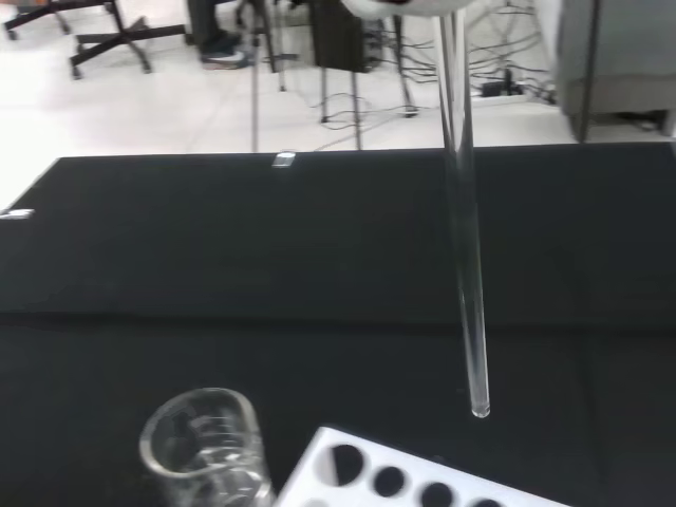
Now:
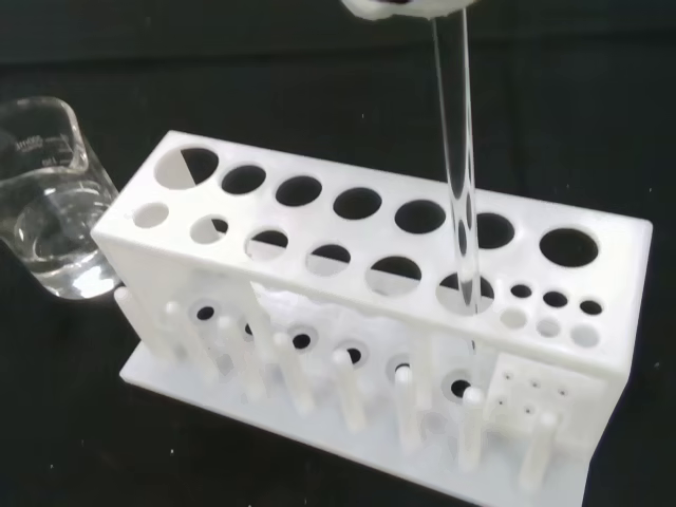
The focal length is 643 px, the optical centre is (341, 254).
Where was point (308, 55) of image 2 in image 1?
[404, 325]
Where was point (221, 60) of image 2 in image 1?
[329, 324]
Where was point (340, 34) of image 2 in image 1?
[430, 307]
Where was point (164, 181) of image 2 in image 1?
[322, 477]
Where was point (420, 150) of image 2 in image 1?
[511, 429]
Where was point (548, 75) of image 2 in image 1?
[615, 365]
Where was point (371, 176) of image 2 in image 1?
[496, 490]
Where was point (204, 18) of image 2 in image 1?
[312, 283]
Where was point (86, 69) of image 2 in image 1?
[214, 324]
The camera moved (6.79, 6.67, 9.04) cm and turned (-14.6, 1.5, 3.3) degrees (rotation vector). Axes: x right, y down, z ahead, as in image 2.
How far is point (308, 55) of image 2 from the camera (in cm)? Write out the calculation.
Same point in image 1: (404, 325)
Lens distortion: small
With the camera's turn undone = (404, 325) rotated by (14.6, -1.5, -3.3) degrees = (386, 157)
Parallax in y = 157 − 55 = 102 px
Pixels from centre = 157 − 254 = -97 px
Depth = (focal length × move down − pixels from centre × move ahead) / parallax = (643 × 6.67 − (-97) × 9.04) / 102 = (4288.81 − (-876.88)) / 102 = 5165.69 / 102 = 50.6 cm
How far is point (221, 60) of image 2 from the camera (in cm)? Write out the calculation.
Same point in image 1: (329, 324)
Lens distortion: small
With the camera's turn undone = (329, 324) rotated by (14.6, -1.5, -3.3) degrees = (311, 160)
Parallax in y = 160 − 60 = 100 px
Pixels from centre = 160 − 254 = -94 px
Depth = (focal length × move down − pixels from centre × move ahead) / parallax = (643 × 6.67 − (-94) × 9.04) / 100 = (4288.81 − (-849.76)) / 100 = 5138.57 / 100 = 51.4 cm
